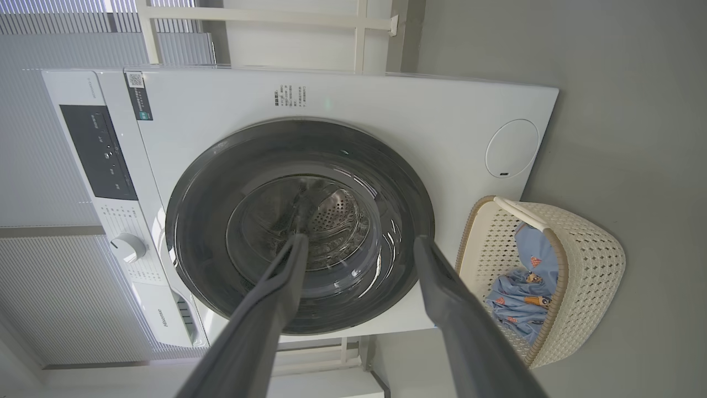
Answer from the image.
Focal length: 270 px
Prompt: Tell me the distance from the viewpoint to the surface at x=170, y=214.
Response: Close to 43.0 centimetres.

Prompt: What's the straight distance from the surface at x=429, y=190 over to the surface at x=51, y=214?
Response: Just about 178.7 centimetres.

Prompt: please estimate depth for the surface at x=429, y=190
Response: Looks like 50.6 centimetres.

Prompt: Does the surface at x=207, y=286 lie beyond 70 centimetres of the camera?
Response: Nope

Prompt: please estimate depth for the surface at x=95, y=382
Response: Depth: 174.3 centimetres.

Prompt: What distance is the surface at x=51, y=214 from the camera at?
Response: Around 127.1 centimetres.

